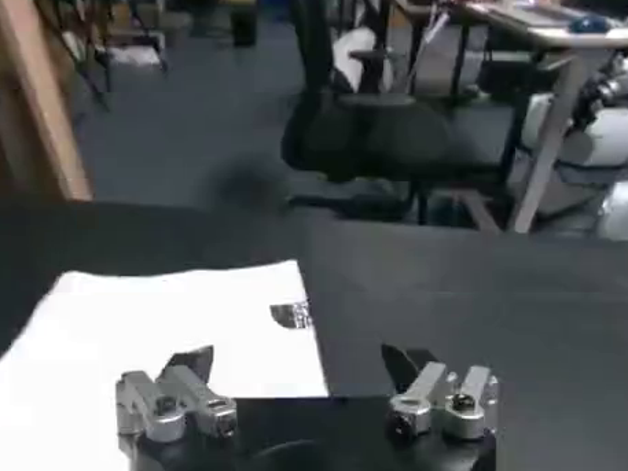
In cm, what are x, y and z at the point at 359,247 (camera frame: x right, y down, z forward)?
(3.7, 1.1, 37.9)

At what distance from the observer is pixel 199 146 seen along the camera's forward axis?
267.2 centimetres

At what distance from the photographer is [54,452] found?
0.705 feet

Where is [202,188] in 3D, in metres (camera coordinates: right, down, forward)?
(-0.567, -0.235, 2.235)

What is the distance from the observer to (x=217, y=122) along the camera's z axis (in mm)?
3014

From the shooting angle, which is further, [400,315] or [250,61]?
[250,61]

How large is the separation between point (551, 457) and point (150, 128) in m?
3.000

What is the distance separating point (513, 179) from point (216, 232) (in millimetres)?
2212

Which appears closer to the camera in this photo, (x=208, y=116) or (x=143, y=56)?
(x=208, y=116)

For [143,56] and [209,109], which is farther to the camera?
[143,56]

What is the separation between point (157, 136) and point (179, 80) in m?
1.212

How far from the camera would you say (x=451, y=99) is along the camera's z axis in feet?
10.531

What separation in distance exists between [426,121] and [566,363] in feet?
4.304

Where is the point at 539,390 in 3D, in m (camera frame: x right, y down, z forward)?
(0.130, 0.090, 0.267)

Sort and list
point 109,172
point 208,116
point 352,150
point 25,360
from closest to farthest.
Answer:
point 25,360
point 352,150
point 109,172
point 208,116

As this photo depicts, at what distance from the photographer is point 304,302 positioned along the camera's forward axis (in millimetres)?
319

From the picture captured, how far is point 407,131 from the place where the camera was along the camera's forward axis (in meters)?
1.462

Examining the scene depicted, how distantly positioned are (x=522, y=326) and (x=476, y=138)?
105.95 inches

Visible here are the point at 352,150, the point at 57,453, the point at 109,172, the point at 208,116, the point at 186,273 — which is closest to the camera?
the point at 57,453

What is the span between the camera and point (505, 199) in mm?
2103

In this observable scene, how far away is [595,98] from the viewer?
1.546 metres

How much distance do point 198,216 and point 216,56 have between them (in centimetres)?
448.3

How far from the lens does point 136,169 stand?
2.376m
